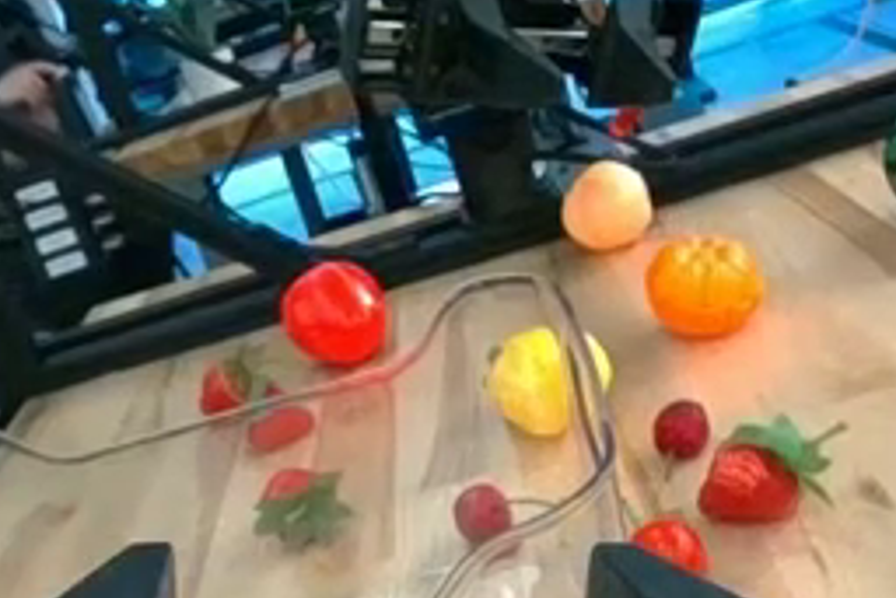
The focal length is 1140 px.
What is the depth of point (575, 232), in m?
0.678
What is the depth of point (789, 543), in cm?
37.7
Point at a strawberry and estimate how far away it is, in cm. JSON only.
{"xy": [771, 459], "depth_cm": 38.8}
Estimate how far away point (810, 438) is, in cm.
42.7
